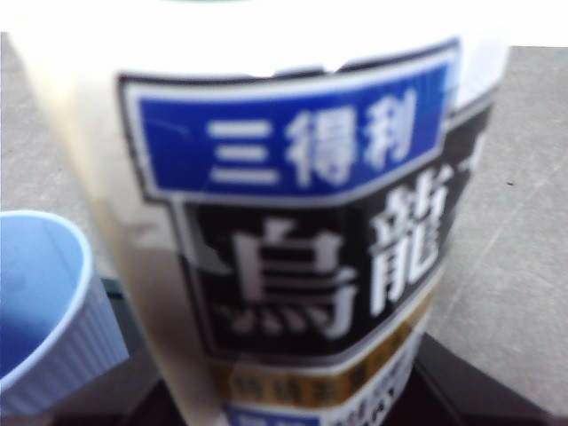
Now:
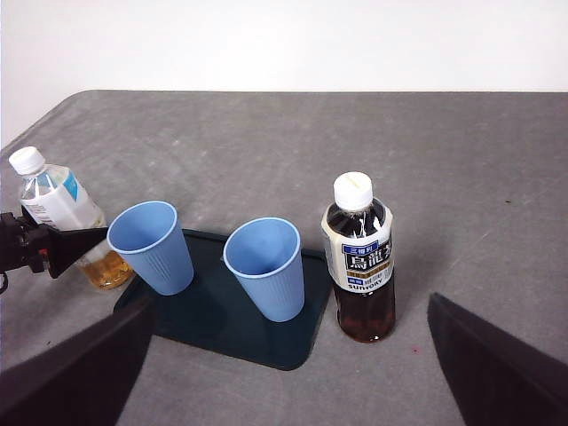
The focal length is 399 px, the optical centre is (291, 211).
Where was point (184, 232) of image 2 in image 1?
out of view
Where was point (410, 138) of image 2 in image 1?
hidden
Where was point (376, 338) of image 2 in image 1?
out of view
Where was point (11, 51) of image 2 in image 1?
out of view
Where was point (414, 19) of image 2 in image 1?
out of view
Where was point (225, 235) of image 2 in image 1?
out of view
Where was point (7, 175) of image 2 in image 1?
out of view
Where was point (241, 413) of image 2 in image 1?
out of view
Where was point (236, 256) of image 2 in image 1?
out of view
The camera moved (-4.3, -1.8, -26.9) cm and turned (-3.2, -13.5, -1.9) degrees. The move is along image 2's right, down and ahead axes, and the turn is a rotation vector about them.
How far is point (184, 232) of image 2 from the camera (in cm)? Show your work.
Same point in image 1: out of view, so can't triangulate
Depth by eye ≈ 61.0 cm
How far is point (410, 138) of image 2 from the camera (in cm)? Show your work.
Same point in image 1: hidden, so can't triangulate
Depth by eye ≈ 67.8 cm
